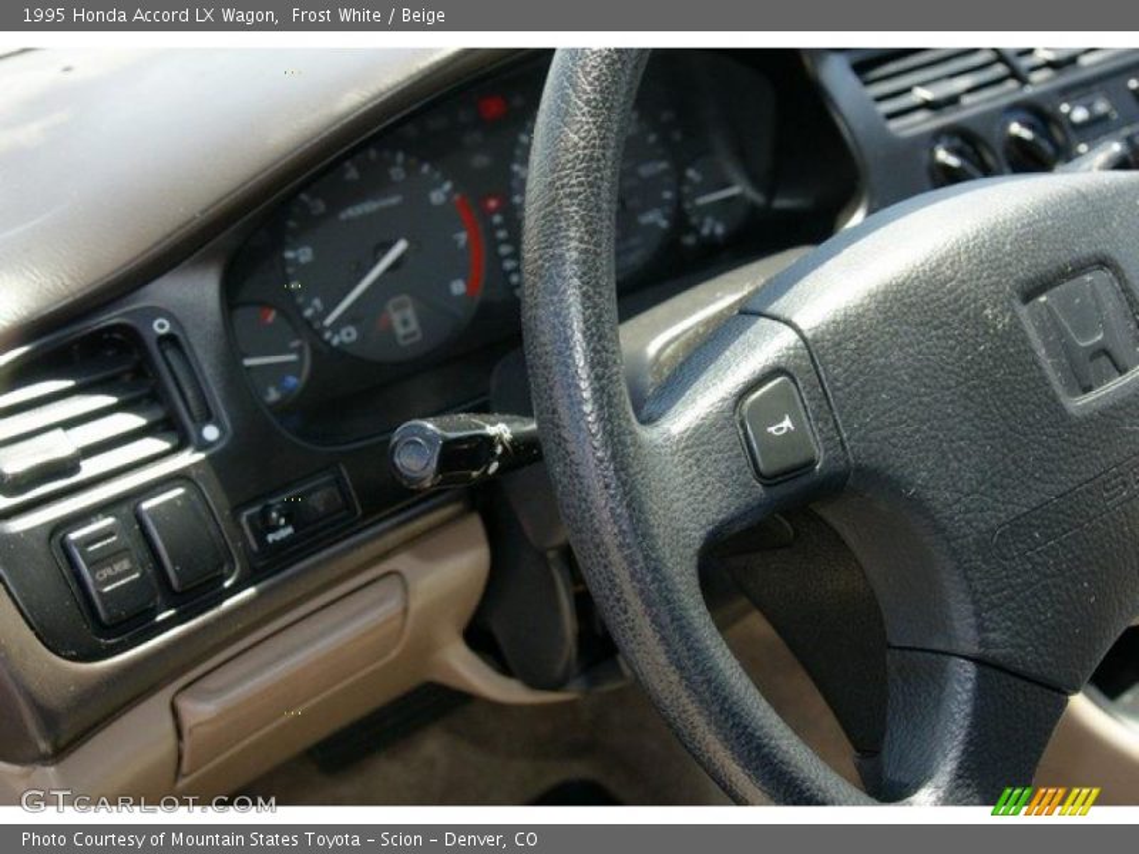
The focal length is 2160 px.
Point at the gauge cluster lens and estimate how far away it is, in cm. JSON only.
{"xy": [453, 239], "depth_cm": 111.0}
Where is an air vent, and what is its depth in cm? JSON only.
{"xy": [931, 81], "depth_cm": 120.9}
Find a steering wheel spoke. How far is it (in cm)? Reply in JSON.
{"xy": [741, 433], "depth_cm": 87.1}
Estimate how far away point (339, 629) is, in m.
1.074
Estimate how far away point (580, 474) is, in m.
0.837
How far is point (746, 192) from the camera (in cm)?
121.0
